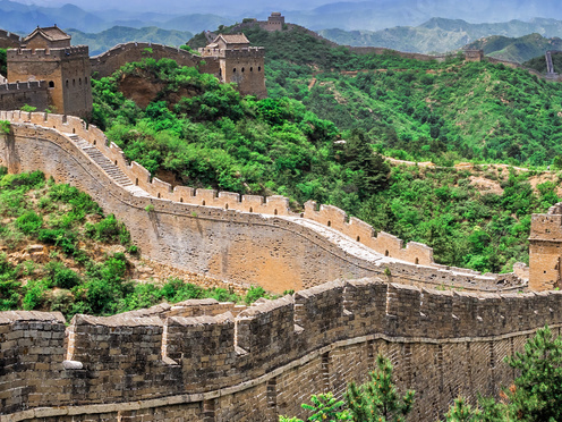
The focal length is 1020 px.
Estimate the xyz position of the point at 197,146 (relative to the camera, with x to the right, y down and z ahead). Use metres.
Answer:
(-2.70, -2.10, 33.83)

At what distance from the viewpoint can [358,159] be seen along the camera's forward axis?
1529 inches

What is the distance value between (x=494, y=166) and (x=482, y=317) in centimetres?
2838

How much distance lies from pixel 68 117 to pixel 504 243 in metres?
14.6

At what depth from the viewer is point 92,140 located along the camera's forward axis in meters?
29.1

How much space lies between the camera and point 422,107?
69.8 metres

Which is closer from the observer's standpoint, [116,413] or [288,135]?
[116,413]

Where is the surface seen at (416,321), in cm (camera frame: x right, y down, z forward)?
(163, 133, 1225)

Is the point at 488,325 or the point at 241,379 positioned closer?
the point at 241,379

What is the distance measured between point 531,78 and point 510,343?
59442 mm

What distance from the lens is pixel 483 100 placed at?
6660 centimetres

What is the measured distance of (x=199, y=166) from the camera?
1256 inches

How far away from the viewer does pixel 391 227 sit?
33.6m

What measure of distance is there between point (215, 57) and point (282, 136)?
8.30 m

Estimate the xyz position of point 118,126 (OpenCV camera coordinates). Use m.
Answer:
(-5.12, -2.69, 33.07)

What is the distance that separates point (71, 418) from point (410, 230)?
2646 centimetres

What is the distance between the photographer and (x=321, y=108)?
67.4 metres

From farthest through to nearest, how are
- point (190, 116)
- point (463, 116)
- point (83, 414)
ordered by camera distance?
1. point (463, 116)
2. point (190, 116)
3. point (83, 414)

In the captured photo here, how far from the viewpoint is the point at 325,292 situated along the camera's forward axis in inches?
423

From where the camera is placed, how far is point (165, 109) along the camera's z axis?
38.2 m

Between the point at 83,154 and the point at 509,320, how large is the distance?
1586 centimetres

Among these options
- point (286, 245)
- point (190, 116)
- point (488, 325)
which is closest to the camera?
point (488, 325)

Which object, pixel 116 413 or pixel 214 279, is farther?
pixel 214 279
